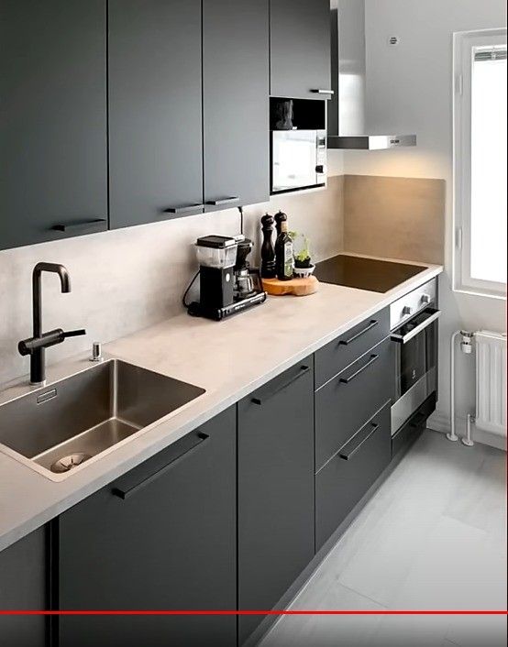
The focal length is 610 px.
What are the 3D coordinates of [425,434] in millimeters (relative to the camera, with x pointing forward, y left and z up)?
(2816, -794, -515)

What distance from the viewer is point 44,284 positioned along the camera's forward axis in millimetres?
1646

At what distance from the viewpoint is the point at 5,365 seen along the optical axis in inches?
61.7

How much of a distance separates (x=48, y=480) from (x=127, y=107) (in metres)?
0.88

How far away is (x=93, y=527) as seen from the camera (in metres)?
1.16

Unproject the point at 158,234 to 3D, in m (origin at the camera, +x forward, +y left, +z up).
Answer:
(2.02, 0.32, 0.30)

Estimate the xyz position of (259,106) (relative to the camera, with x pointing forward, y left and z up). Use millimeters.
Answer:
(1942, -19, 691)

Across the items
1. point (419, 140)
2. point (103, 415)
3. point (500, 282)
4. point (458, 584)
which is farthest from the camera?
point (419, 140)

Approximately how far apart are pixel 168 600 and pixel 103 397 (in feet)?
1.91

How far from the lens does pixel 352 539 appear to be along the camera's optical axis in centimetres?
220

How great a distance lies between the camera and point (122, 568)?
49.0 inches

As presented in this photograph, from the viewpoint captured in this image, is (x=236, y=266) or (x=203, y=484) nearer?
(x=203, y=484)

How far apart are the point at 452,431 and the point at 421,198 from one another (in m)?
1.05

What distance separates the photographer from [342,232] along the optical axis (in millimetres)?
3109

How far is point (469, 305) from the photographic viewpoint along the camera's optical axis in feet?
7.39

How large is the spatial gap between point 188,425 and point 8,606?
49cm

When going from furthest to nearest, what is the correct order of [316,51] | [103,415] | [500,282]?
[316,51]
[103,415]
[500,282]

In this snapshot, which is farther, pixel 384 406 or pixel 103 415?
pixel 384 406

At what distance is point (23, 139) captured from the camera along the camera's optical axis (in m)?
1.23

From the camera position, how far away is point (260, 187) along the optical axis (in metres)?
2.02

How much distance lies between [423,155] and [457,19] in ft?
4.62

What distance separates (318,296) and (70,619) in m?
1.53
